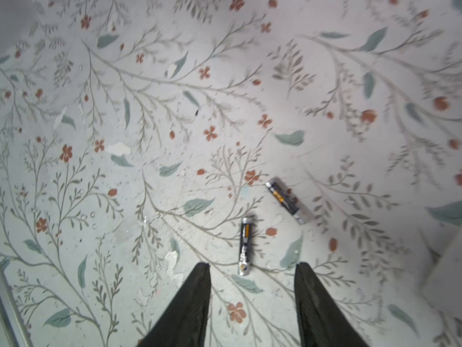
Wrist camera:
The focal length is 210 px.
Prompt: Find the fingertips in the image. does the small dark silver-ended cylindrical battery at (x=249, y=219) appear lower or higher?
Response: Higher.

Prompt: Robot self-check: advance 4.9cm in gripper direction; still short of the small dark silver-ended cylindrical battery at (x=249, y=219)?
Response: Yes.

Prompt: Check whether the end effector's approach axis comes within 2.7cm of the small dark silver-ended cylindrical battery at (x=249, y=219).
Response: No.

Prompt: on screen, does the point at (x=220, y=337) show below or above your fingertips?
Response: Below.

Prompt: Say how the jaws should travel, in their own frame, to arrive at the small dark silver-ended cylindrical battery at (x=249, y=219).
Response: Left by 0.1cm, down by 4.0cm, forward by 7.7cm.

